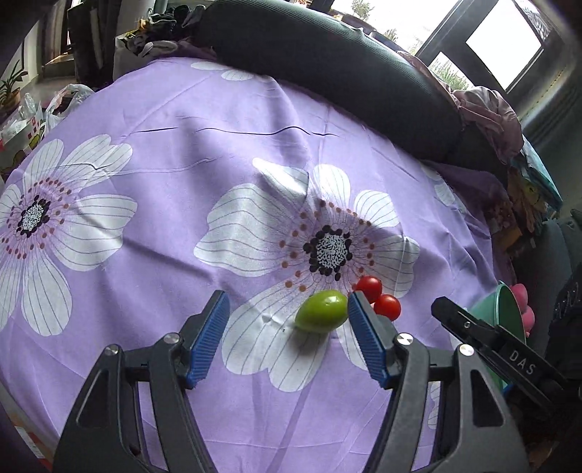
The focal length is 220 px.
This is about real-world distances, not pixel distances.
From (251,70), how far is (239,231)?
1.437 ft

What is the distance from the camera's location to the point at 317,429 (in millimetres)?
126

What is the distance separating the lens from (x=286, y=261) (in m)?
0.19

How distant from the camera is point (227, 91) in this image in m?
0.30

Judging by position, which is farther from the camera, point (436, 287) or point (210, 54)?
point (210, 54)

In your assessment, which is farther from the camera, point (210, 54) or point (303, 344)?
point (210, 54)

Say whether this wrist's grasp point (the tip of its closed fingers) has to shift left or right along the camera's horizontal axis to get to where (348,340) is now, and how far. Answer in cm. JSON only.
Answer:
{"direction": "right", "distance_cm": 5.1}

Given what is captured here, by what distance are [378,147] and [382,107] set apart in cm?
14.3

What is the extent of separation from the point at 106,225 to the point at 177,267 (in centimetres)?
8.6

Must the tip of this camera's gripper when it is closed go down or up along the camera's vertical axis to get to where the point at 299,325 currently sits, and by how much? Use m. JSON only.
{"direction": "down", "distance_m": 0.031}

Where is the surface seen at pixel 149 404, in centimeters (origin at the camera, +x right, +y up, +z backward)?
(-9.4, -10.9, -9.3)

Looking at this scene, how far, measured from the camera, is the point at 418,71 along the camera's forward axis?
15.55 inches

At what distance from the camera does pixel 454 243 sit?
31.5cm

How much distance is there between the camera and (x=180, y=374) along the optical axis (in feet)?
0.20

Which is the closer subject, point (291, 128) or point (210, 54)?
point (291, 128)

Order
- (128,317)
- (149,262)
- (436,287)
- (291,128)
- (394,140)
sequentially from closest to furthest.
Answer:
(128,317)
(149,262)
(436,287)
(291,128)
(394,140)

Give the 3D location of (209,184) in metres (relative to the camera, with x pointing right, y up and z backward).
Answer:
(-0.074, 0.048, -0.187)

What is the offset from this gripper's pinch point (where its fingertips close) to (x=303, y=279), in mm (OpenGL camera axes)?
(11, -1, -61)

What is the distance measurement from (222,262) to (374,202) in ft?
0.63

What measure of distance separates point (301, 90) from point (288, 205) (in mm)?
353

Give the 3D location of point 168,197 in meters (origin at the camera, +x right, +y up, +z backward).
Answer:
(-0.110, 0.037, -0.176)

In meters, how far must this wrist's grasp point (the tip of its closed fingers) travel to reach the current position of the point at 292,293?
0.05

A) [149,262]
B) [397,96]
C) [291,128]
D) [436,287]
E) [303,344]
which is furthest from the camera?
[397,96]

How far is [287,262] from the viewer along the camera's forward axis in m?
0.19

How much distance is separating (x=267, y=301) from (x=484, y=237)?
55.9 centimetres

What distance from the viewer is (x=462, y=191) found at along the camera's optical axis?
499 mm

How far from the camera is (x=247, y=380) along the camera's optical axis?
0.13m
